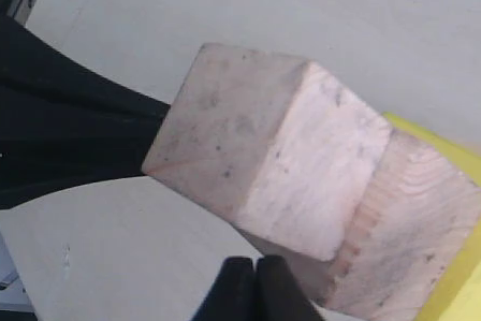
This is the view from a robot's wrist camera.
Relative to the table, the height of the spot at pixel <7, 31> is 25.2 centimeters.
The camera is 30.4 centimeters above the table.
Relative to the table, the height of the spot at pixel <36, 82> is 24.3 centimeters.
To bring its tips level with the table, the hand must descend 21.0 centimeters.
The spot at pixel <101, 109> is 22.8 centimeters above the table.
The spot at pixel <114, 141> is 22.4 centimeters above the table.
